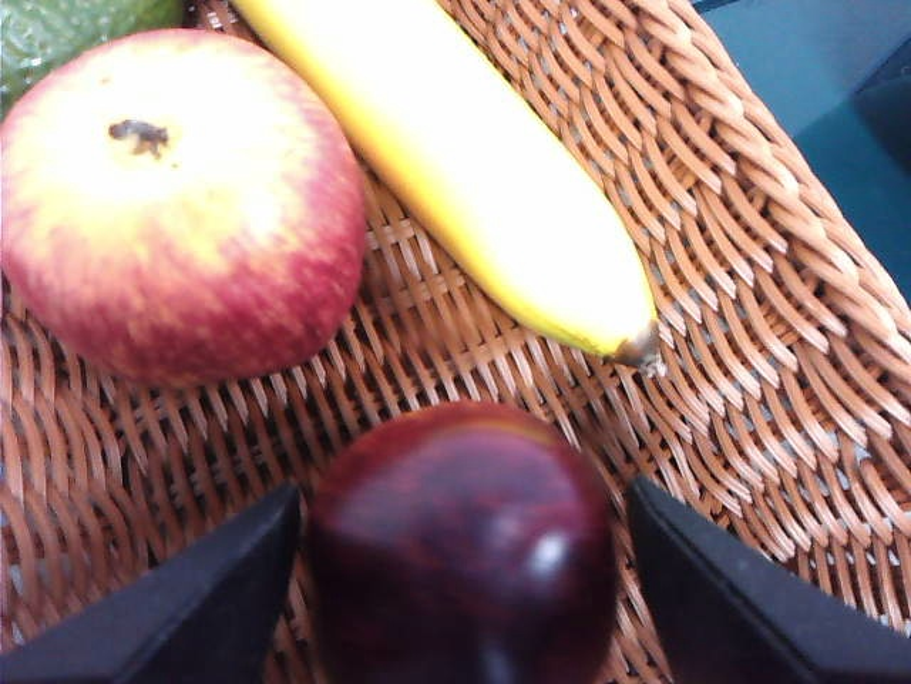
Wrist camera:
What's the left-right and up-down distance between where the gripper is pointing and the green fruit located at x=71, y=29? Use m.
Left by 0.087 meters; up by 0.086 meters
how far from the red-yellow apple located at x=178, y=200 are the gripper tips right now
Use m.
0.075 meters
If the hand keeps moving straight where it points, how far until the fingertips are level with the green fruit located at x=71, y=29? Use m.
0.051 meters
Tell me the sideways offset of the wicker basket located at x=769, y=344 relative to the end effector. Use m.
Right by 0.065 meters
Is the gripper's aim off the banana located at x=470, y=187 by no more than 0.02 meters? (yes/no)
No
